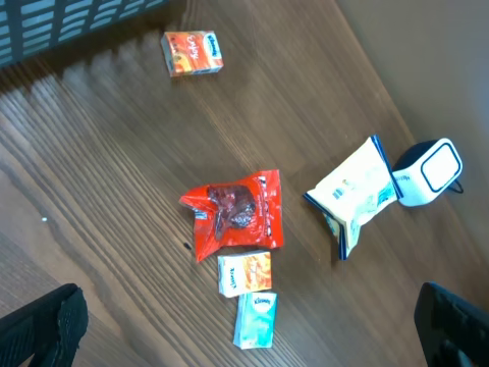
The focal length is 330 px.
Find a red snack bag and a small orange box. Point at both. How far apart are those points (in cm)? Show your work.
Red snack bag: at (235, 207), depth ≈ 42.5 cm
Small orange box: at (191, 47), depth ≈ 43.6 cm
Offset in the image plane ≈ 21.9 cm
Depth offset = 43.6 - 42.5 = 1.1 cm
Total distance = √(offset in the image plane² + depth offset²) = √(21.9² + 1.1²) = 21.9 cm
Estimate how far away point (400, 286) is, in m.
0.65
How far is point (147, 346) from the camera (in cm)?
39.8
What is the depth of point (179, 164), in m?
0.44
